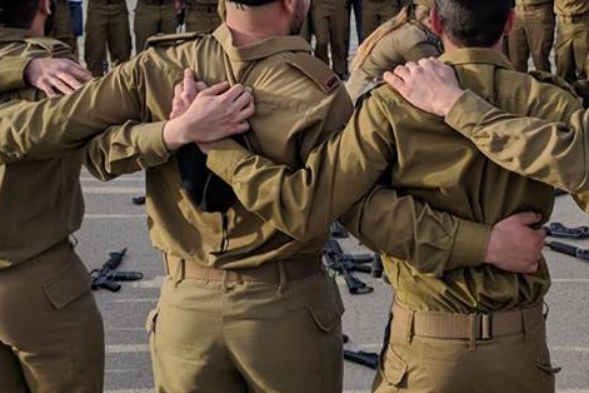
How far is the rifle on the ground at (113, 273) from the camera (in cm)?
477.3
